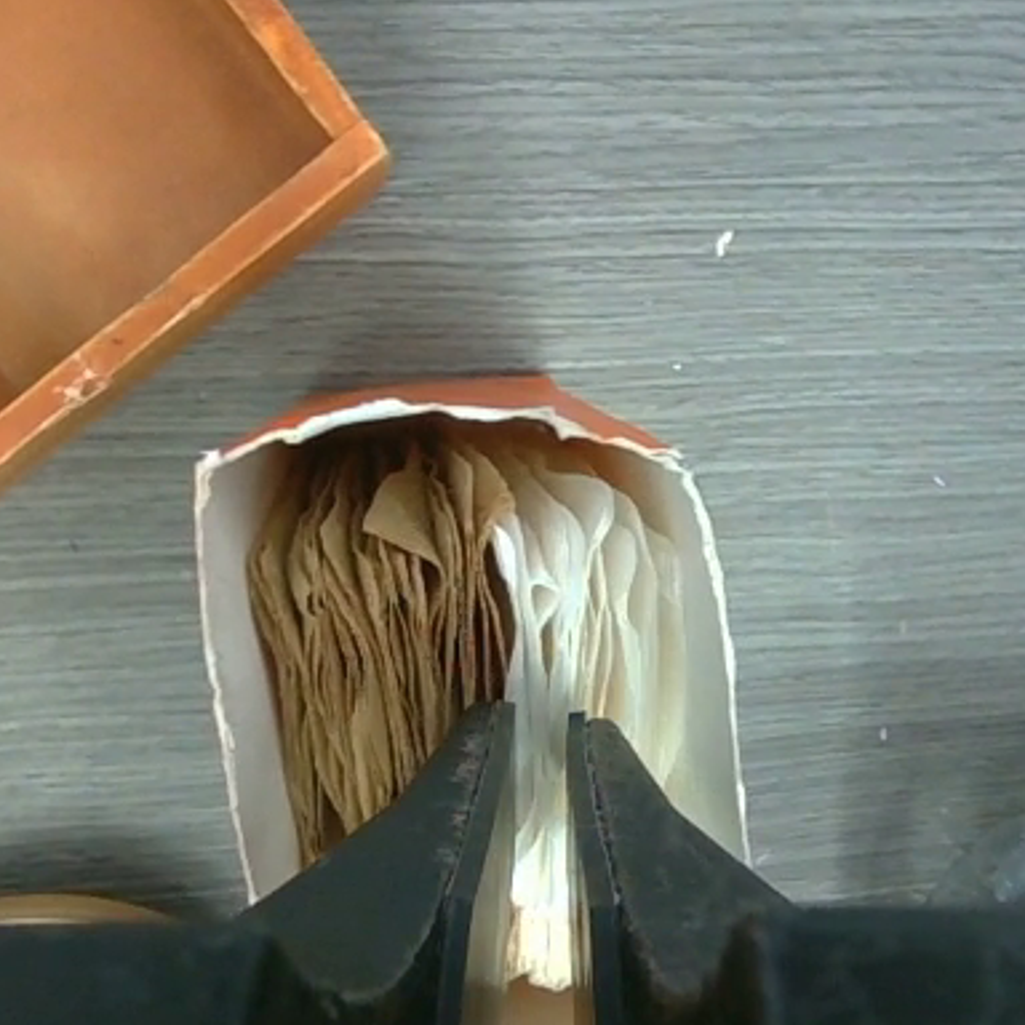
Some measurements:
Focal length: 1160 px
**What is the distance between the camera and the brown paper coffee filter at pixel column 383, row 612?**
Somewhere near 0.153 meters.

